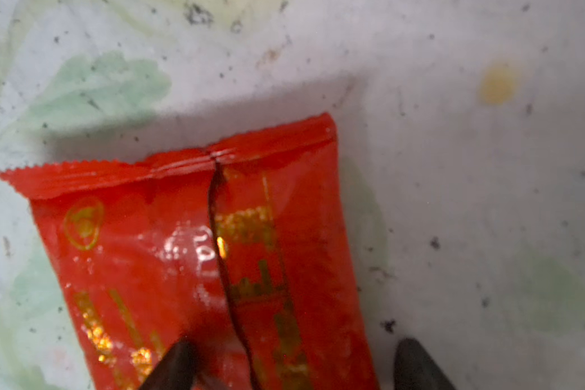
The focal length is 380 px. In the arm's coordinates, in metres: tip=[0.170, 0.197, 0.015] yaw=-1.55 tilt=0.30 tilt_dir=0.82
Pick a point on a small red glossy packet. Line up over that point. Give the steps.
Small red glossy packet: pixel (175, 255)
Spot straight below the gripper: (297, 356)
Gap right in the picture ≈ -0.024 m
Gap up in the picture ≈ 0.031 m
Picture right, in the arm's axes = (cos(yaw), sin(yaw)) = (cos(-1.55), sin(-1.55)) = (0.021, -1.000)
Picture up, in the arm's axes = (-sin(yaw), cos(yaw)) = (1.000, 0.021)
Move = gap right × picture right + gap up × picture up = -0.024 × (0.021, -1.000) + 0.031 × (1.000, 0.021) = (0.030, 0.025) m
New position = tip + move = (0.170, 0.197) + (0.030, 0.025) = (0.200, 0.222) m
Distance to move = √(0.030² + 0.025²) = 0.039 m
Lined up before moving (within 0.02 m)? 0.039 ≥ 0.02, so no
